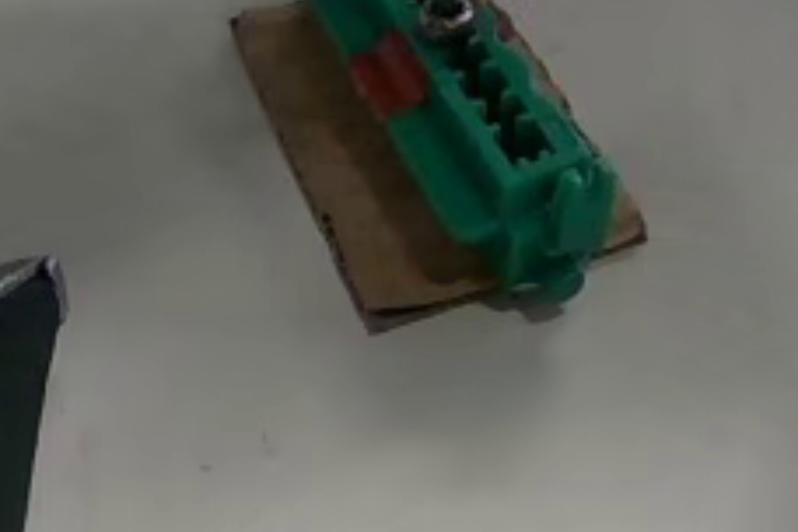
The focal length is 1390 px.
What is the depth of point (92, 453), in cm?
11.4
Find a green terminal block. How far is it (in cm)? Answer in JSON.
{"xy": [498, 152], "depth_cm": 10.5}
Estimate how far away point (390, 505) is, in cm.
11.2
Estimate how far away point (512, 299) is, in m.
0.123
